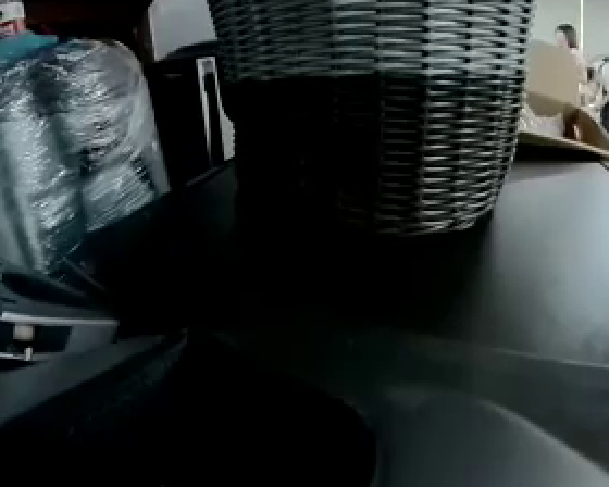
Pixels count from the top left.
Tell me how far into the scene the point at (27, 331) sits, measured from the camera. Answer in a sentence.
Measured from the camera, the point at (27, 331) is 0.143 meters away.
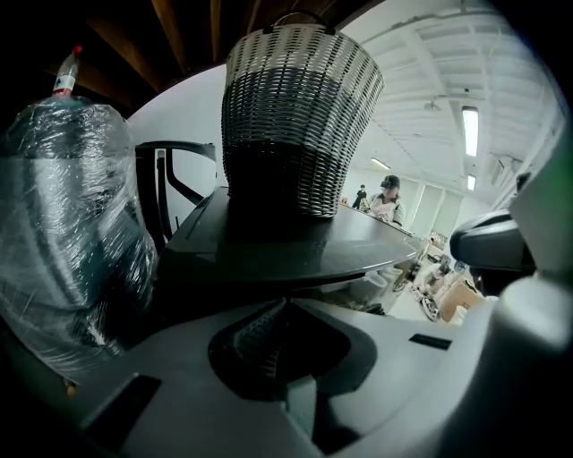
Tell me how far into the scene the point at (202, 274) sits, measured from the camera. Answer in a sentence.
Measured from the camera, the point at (202, 274) is 0.091 meters away.
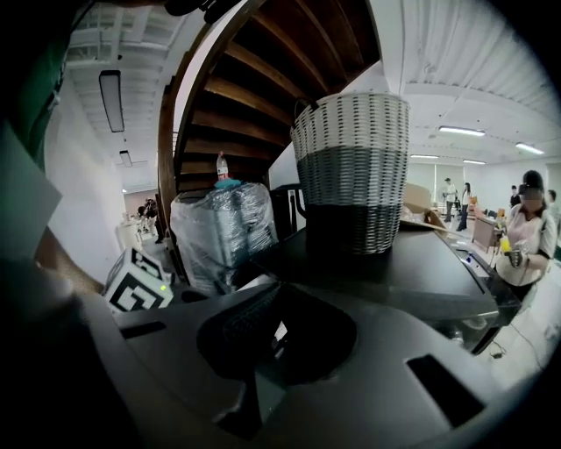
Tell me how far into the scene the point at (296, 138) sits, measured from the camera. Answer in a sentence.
Measured from the camera, the point at (296, 138) is 0.412 meters away.
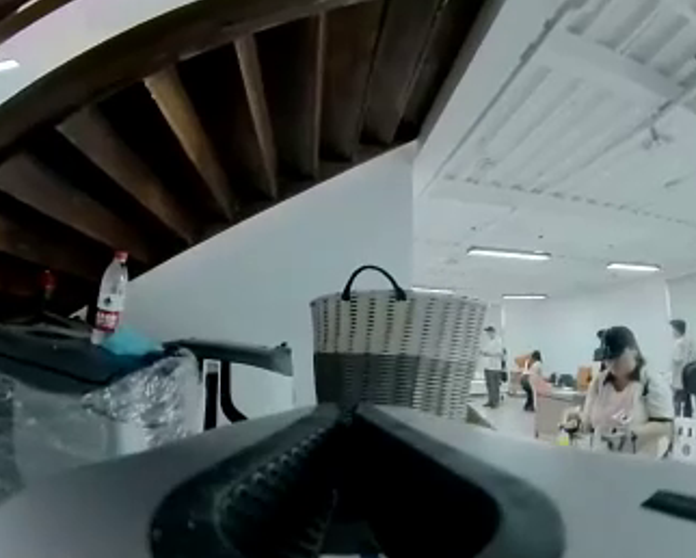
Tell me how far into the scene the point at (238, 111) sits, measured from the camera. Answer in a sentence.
Measured from the camera, the point at (238, 111) is 1.105 meters away.
